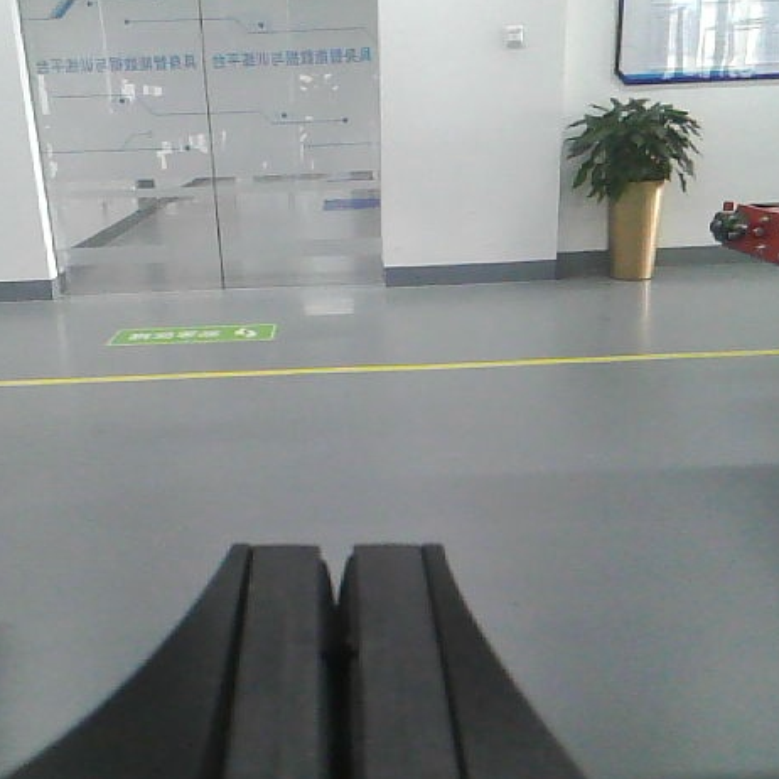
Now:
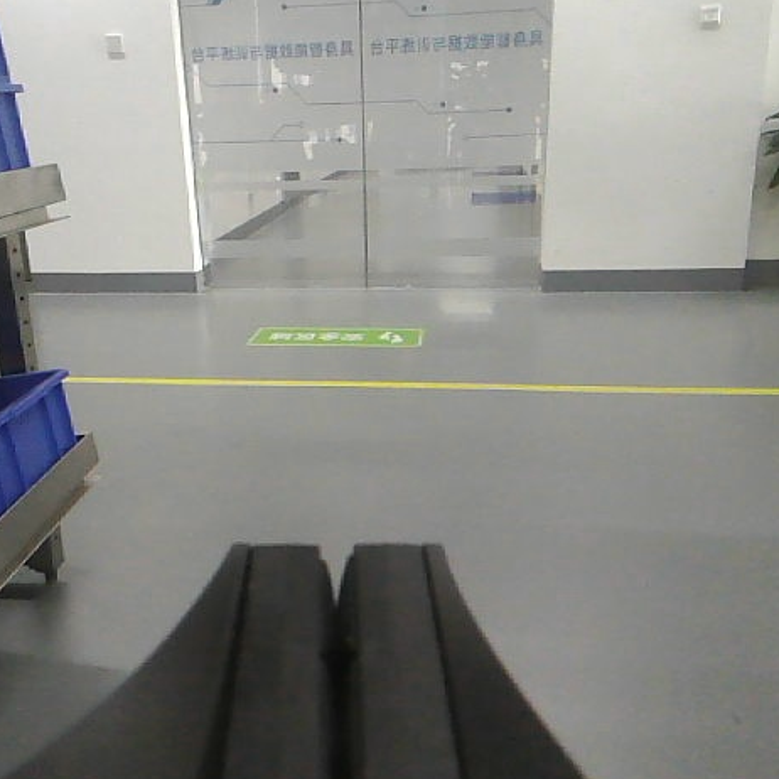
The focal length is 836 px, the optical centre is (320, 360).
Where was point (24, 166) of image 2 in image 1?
out of view
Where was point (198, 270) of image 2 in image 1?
[53, 278]
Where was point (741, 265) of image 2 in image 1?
[553, 257]
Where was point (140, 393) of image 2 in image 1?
[2, 394]
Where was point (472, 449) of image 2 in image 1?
[320, 422]
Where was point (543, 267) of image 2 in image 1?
[385, 264]
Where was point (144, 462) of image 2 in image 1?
[9, 454]
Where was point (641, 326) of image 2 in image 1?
[469, 312]
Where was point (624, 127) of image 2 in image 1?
[447, 135]
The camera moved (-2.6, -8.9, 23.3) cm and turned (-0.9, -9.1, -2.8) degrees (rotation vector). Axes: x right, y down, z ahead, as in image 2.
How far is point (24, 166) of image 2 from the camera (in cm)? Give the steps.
Match in image 1: out of view, so can't triangulate
Estimated depth ≈ 165.6 cm
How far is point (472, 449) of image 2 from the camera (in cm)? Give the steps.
Match in image 1: (320, 422)
Lens distortion: small
Without the rotation = (320, 422) rotated by (0.9, 9.1, 2.8) degrees = (451, 413)
Parallax in y = 413 − 449 = -36 px
Pixels from centre = 413 − 360 = 53 px
Depth = (focal length × move down − pixels from centre × move ahead) ÷ parallax = (836 × (-8.9) − 53 × 23.3) ÷ (-36) = (-7440.4 − 1234.9) ÷ (-36) = -8675.3 ÷ (-36) = 241.0 cm
